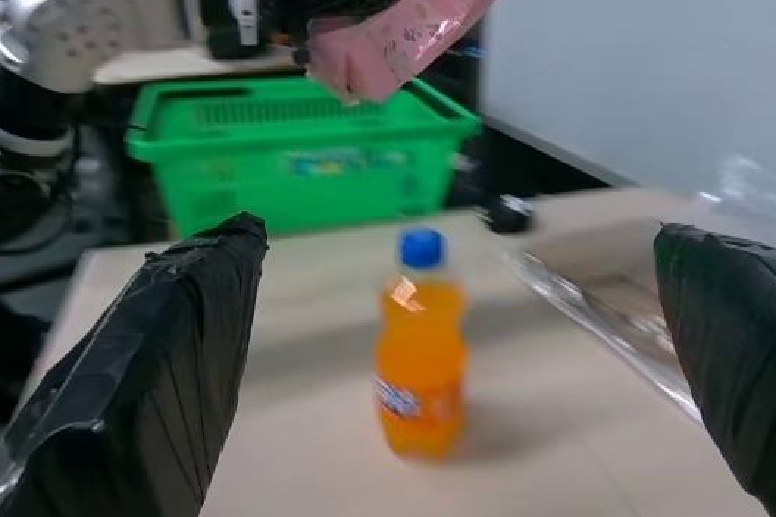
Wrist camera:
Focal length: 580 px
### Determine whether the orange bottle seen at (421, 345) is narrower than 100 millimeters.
yes

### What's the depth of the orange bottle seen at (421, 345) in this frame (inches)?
about 13.5 inches

